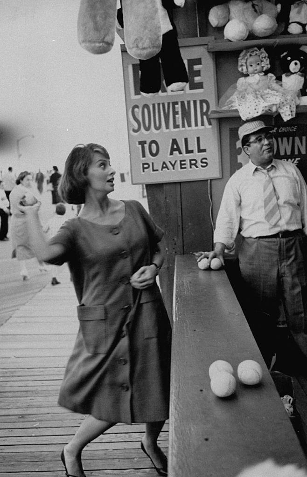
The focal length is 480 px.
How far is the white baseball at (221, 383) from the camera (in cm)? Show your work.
Opposite edges: (223, 371), (223, 398)
Actual span ≈ 6.2 cm
Span in pixels = 398 - 371 = 27 px
Depth = focal length · actual span / span in pixels = 480 · 6.2 / 27 = 110.2 cm
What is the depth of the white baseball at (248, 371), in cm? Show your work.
Opposite edges: (249, 359), (249, 385)
Actual span ≈ 6.3 cm
Span in pixels = 385 - 359 = 26 px
Depth = focal length · actual span / span in pixels = 480 · 6.3 / 26 = 116.3 cm
